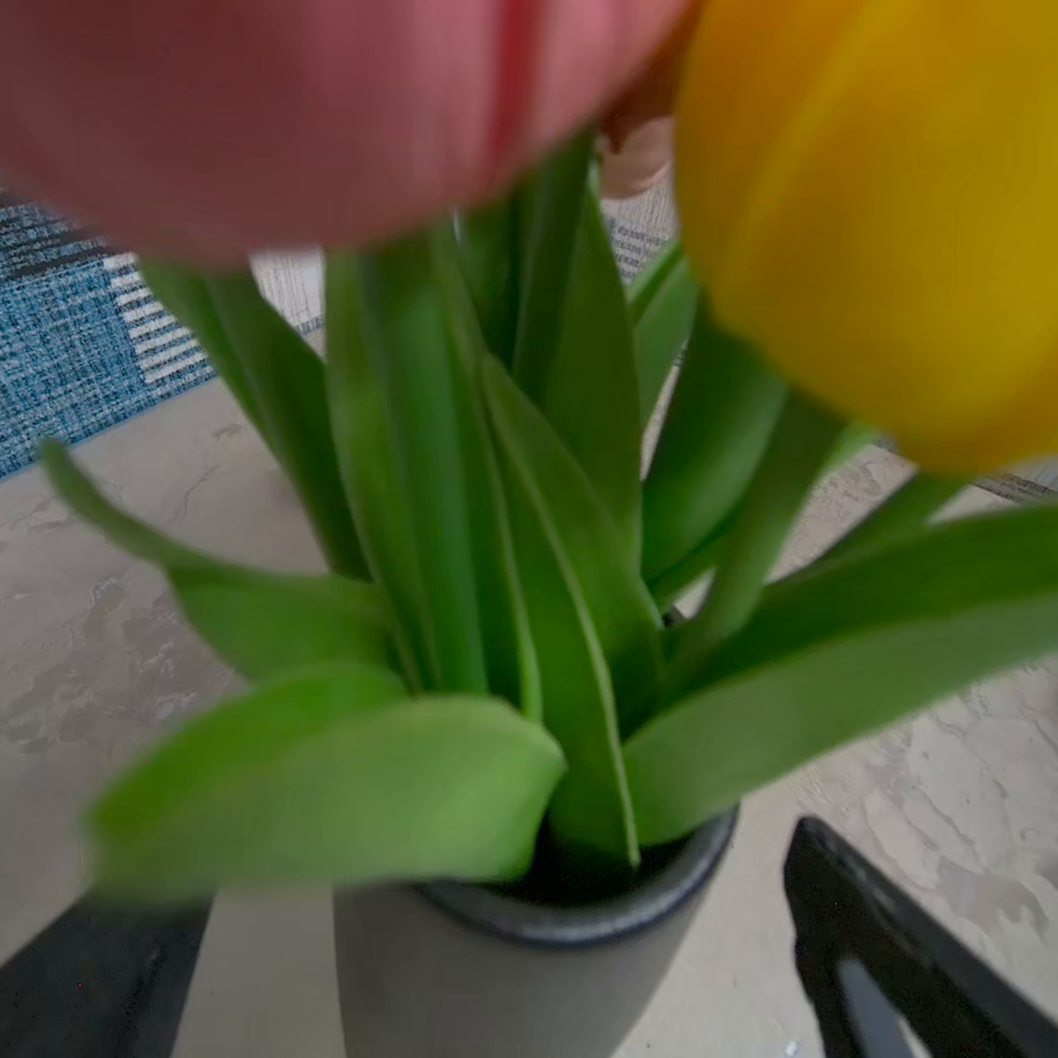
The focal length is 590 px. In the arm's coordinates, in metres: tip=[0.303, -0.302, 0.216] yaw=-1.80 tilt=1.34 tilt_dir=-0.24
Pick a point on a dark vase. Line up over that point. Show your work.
Dark vase: at (505, 971)
Where the gripper would land: below the picture
Gap right in the picture ≈ 0.002 m
Gap up in the picture ≈ -0.015 m, ignoring height (the point only appears above the landing spot because of the viewpoint)
Picture right, in the arm's axes = (cos(yaw), sin(yaw)) = (cos(-1.80), sin(-1.80)) = (-0.227, -0.974)
Picture up, in the arm's axes = (-sin(yaw), cos(yaw)) = (0.974, -0.227)
Move = gap right × picture right + gap up × picture up = 0.002 × (-0.227, -0.974) + (-0.015) × (0.974, -0.227) = (-0.015, 0.001) m
Target = tip + move = (0.303, -0.302) + (-0.015, 0.001) = (0.288, -0.301) m
Length of the move = √((-0.015)² + 0.001²) = 0.015 m
Lined up before the move (within 0.02 m)? 0.015 < 0.02, so yes
